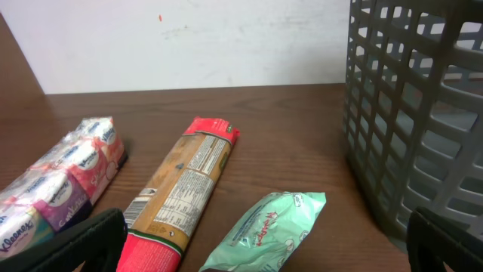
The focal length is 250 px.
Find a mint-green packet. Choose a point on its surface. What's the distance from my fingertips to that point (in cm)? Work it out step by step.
Where the fingertips would meet: pixel (240, 223), depth ≈ 9.5 cm
Mint-green packet: pixel (270, 230), depth ≈ 22.4 cm
Forward = object depth − fingertip depth = 22.4 − 9.5 = 12.9 cm
Right of the fingertips ≈ 2.6 cm
Down from the fingertips ≈ 5.2 cm
Total distance = √(forward² + right² + down²) = √(12.9² + 2.6² + 5.2²) = 14.1 cm
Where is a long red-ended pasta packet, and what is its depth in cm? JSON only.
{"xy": [164, 210], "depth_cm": 26.9}
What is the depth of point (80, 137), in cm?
32.7
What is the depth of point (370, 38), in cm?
22.7
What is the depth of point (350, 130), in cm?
33.0
